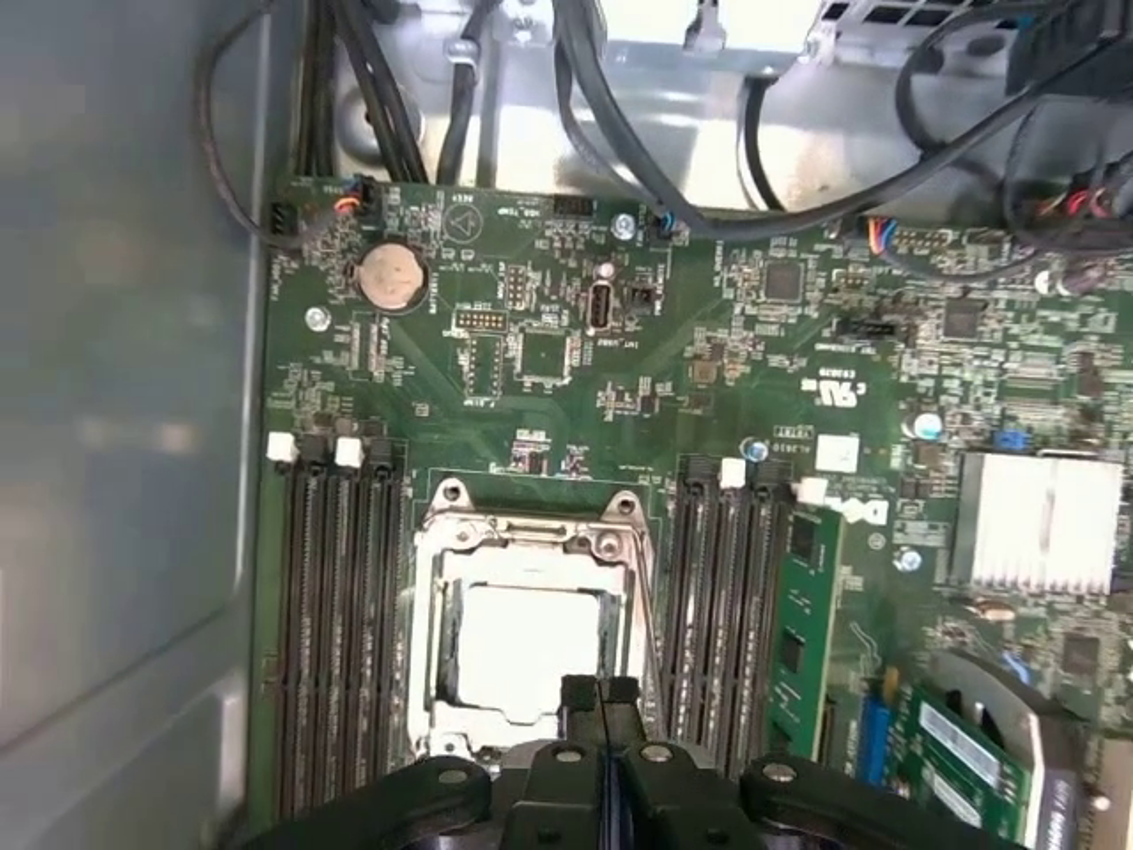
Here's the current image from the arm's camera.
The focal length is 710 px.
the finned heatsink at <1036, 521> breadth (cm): 5
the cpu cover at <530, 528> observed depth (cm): 22
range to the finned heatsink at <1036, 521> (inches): 9
